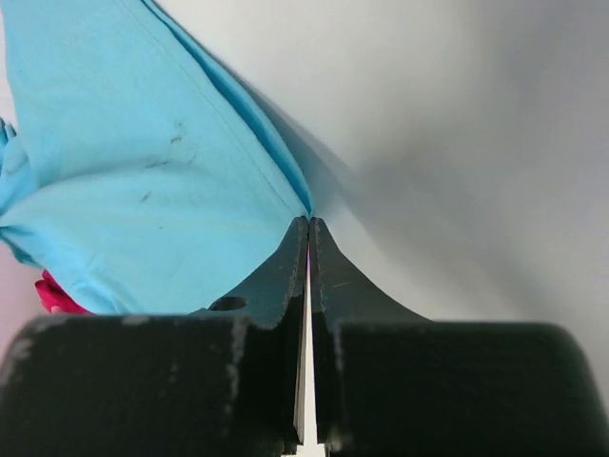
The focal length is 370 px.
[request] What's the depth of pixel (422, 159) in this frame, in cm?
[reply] about 12.2 centimetres
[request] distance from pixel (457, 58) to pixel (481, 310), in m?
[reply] about 0.081 metres
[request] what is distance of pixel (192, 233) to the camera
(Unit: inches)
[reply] about 8.9 inches
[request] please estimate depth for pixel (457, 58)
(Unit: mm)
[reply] about 105 millimetres
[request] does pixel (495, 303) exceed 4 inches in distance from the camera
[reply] yep
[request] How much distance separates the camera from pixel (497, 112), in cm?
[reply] about 10.3 centimetres
